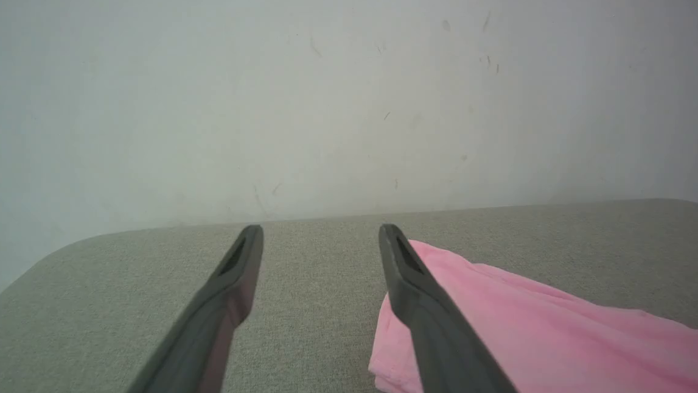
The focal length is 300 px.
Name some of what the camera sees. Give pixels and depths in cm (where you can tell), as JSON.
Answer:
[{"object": "pale wall", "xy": [308, 100], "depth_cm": 49.9}, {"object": "garment", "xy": [552, 344]}]

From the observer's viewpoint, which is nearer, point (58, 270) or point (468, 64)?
point (58, 270)

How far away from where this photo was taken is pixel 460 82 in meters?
0.513

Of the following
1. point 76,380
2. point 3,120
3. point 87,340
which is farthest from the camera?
point 3,120

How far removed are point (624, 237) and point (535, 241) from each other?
0.123 m

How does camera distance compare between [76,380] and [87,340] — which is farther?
[87,340]

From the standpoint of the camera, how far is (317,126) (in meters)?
0.520

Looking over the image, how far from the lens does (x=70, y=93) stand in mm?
448

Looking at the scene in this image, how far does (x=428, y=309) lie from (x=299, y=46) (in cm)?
47.5

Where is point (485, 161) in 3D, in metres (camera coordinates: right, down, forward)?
(0.260, -0.066, 0.586)

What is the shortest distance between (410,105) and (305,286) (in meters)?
0.363

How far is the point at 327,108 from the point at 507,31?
1.011 feet

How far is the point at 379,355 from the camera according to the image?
221mm

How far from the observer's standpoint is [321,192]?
0.579 meters

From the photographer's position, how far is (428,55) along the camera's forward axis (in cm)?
48.9

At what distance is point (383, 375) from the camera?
0.207 meters

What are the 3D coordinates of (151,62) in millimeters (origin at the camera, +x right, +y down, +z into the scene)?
(-303, -207, 445)

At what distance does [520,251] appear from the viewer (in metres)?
0.352
